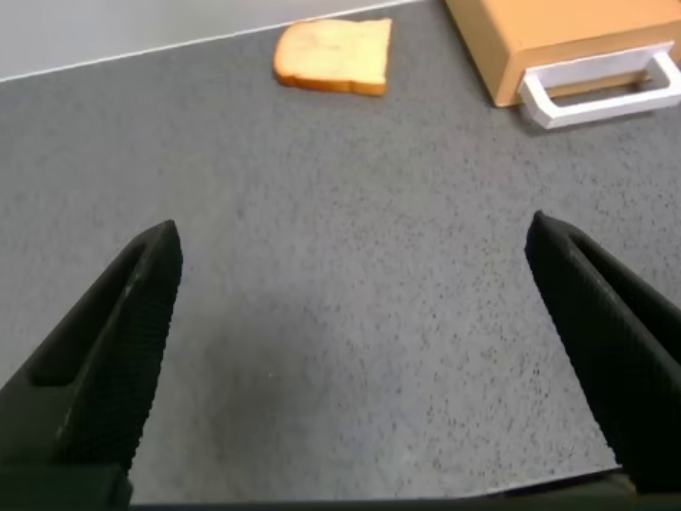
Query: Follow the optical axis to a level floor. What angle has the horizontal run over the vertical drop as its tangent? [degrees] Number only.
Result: 26
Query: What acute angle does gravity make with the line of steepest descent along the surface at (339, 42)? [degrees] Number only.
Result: 90
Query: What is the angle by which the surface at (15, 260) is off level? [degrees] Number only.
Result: 0
